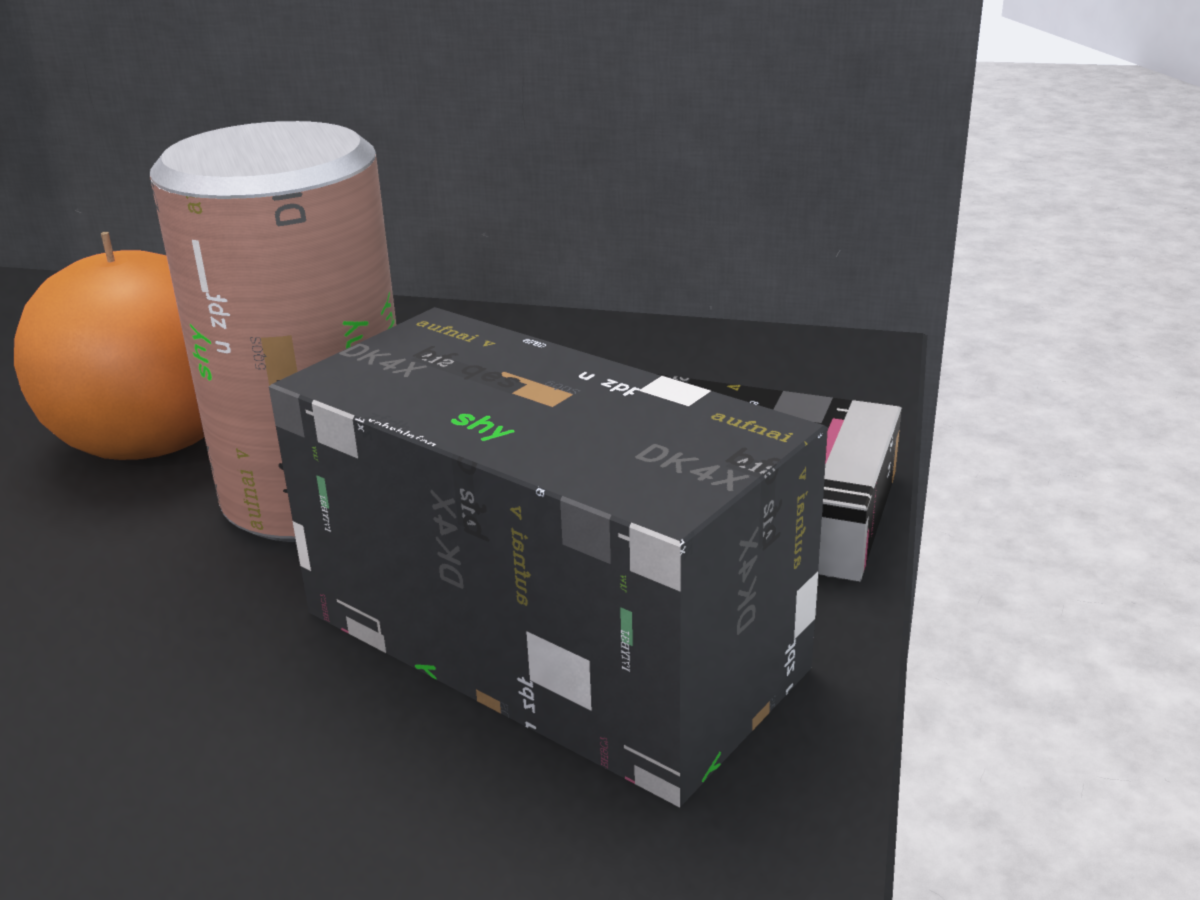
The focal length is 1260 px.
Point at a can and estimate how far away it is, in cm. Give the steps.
Pixel: (268, 283)
Endpoints: (187, 350), (393, 306)
Size in pixels = √((393 - 187)² + (350 - 306)²) = 211 px
Real size ≈ 6.4 cm
Depth = focal length · real size / size in pixels = 1260 · 6.4 / 211 = 38.2 cm
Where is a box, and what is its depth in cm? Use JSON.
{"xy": [560, 537], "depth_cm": 28.9}
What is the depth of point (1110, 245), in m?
2.769
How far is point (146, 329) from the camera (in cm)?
42.0
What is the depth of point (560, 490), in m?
0.285
